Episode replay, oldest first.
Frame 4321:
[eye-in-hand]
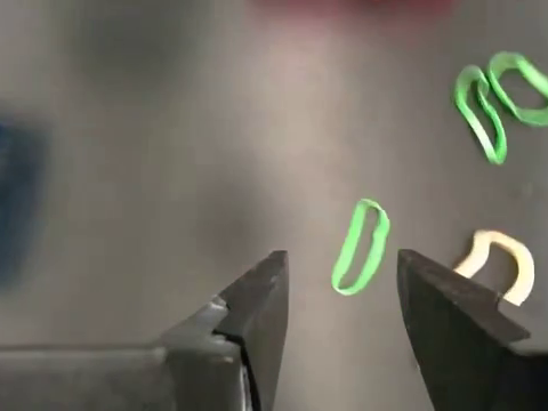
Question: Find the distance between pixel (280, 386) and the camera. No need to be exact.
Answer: about 11 inches

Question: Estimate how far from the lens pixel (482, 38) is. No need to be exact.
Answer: about 12 inches

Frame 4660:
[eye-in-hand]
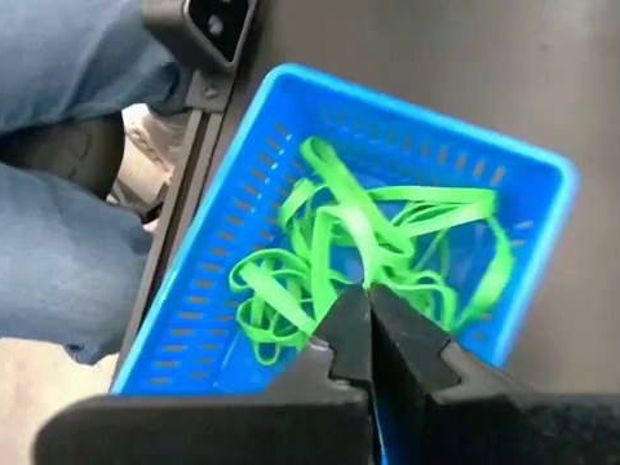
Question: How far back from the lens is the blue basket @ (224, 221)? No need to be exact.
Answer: about 7 inches

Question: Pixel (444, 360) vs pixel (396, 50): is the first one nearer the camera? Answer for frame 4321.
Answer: yes

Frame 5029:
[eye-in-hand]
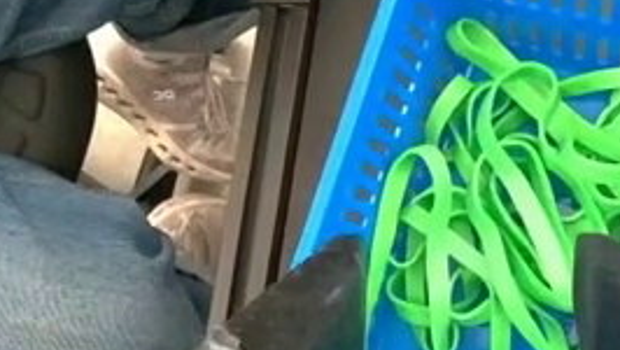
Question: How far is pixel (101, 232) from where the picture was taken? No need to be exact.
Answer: about 21 inches

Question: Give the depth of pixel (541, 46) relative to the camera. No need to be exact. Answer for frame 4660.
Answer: about 8 inches

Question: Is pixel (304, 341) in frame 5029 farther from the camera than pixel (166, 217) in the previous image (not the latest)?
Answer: no

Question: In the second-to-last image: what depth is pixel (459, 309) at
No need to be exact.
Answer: about 6 inches

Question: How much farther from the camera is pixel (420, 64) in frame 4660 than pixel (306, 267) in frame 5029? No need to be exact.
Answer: 4 inches

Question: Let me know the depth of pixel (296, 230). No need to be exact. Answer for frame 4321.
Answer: about 11 inches

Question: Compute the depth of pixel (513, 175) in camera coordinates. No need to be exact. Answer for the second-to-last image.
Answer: about 6 inches

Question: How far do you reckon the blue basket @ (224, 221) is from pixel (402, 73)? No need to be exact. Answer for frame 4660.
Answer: about 5 inches

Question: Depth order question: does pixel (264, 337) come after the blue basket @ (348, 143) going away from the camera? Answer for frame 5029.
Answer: no

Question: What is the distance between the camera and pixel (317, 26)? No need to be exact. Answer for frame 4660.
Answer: about 9 inches

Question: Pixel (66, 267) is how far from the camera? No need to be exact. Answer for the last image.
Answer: about 20 inches

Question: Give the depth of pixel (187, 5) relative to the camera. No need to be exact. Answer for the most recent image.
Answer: about 25 inches

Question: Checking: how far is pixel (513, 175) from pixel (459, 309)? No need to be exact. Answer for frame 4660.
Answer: about 2 inches

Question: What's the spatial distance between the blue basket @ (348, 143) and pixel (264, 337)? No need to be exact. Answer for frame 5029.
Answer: about 5 inches

